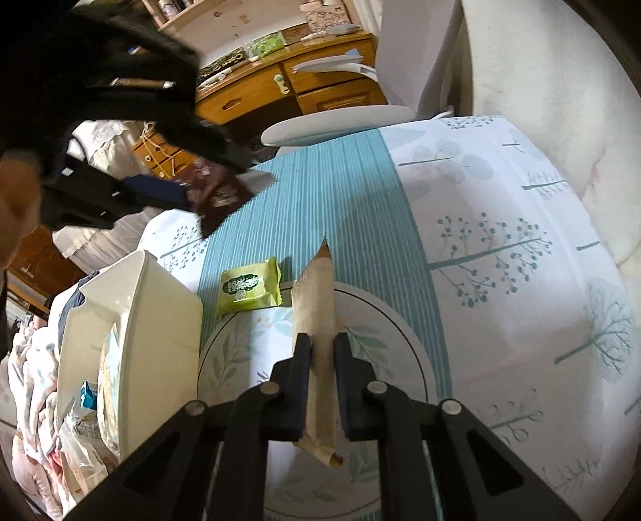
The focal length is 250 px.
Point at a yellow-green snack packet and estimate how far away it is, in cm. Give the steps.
Location: (250, 291)
Opposite edges: (244, 265), (252, 309)
Apparent size = sqrt((252 - 244)**2 + (309 - 265)**2) = 45 px
True size ~ 3.9 cm
Distance from the camera = focal length * true size / apparent size = 250 * 3.9 / 45 = 21.7 cm
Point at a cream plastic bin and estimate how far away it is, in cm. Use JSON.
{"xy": [152, 297], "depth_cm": 15.9}
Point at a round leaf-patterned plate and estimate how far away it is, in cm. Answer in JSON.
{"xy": [401, 333], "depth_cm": 16.2}
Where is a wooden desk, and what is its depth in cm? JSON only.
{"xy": [289, 88], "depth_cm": 70.9}
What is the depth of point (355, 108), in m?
0.298
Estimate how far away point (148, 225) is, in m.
0.380
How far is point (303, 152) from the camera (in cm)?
30.2
